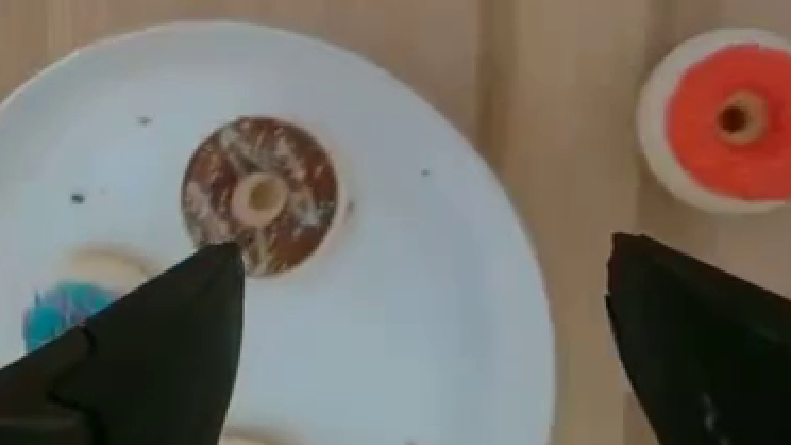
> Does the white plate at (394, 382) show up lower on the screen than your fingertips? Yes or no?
yes
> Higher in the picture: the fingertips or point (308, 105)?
point (308, 105)
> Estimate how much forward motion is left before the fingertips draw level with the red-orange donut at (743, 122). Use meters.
0.076 m
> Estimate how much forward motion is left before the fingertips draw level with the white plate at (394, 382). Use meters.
0.074 m
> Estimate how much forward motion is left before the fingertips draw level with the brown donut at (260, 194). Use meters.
0.082 m
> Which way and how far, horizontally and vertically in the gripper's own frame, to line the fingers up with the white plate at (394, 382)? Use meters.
0.001 m to the right, then 0.086 m down
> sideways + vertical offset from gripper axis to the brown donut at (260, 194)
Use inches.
1.5 in to the left, then 1.1 in down
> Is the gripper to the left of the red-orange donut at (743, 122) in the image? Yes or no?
yes
